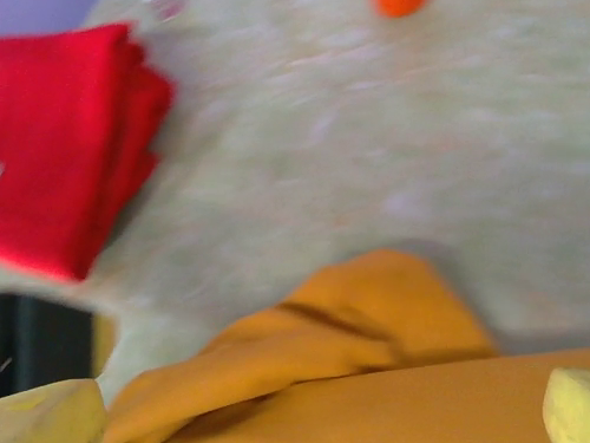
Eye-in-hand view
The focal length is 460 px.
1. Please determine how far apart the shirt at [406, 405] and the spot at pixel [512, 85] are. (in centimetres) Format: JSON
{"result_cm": 24.0}
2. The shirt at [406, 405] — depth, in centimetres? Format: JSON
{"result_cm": 22.3}
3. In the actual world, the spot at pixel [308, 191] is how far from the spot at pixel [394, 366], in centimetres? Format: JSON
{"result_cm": 15.5}
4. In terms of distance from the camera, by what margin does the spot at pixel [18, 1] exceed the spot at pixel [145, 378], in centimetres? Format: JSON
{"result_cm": 34.4}
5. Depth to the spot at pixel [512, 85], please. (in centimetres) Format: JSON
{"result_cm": 32.6}
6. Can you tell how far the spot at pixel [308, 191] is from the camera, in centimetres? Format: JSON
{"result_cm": 35.7}
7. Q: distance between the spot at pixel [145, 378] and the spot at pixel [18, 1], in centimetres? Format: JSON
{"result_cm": 57.0}
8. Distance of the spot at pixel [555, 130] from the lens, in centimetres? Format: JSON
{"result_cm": 30.1}
